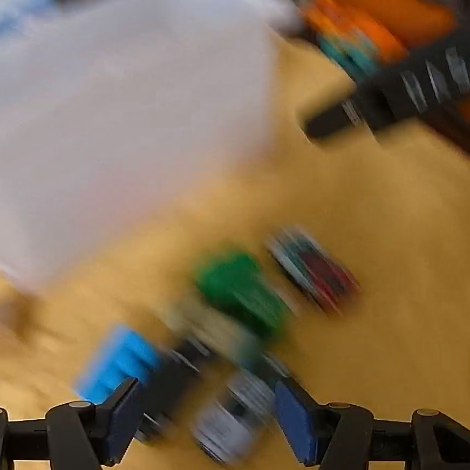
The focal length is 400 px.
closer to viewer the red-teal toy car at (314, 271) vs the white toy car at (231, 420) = the white toy car
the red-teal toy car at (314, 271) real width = 29 millimetres
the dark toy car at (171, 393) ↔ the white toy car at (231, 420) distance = 35 millimetres
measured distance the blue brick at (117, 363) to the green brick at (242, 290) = 80 millimetres
